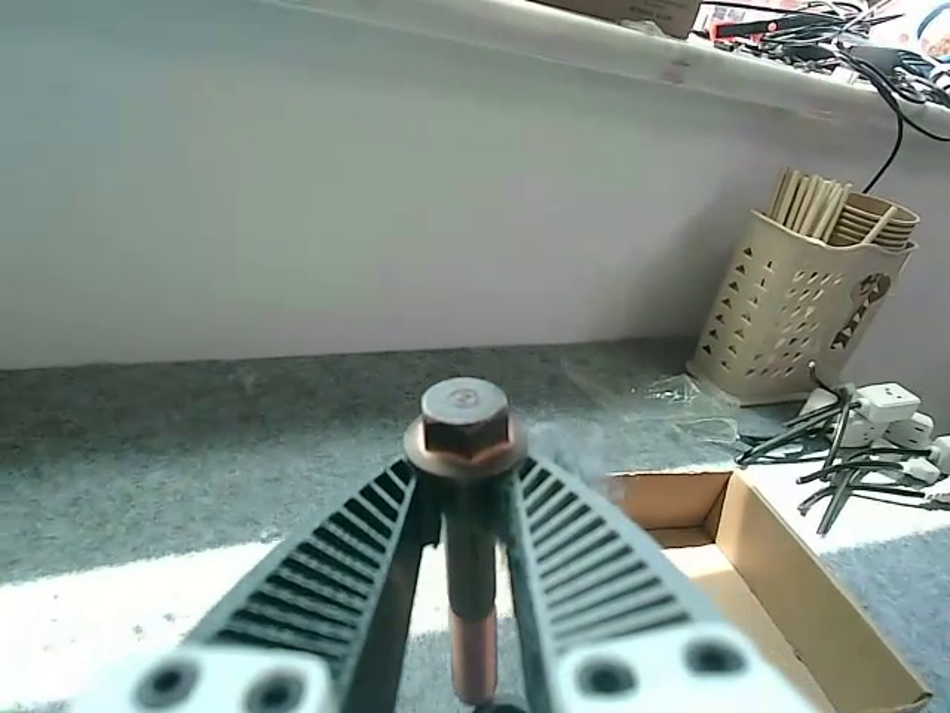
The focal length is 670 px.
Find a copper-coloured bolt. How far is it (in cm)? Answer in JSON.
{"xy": [466, 513], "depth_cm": 11.7}
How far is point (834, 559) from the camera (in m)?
0.450
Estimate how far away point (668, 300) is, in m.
0.659
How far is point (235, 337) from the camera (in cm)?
48.3
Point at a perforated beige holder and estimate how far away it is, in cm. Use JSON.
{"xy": [806, 297], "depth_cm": 56.6}
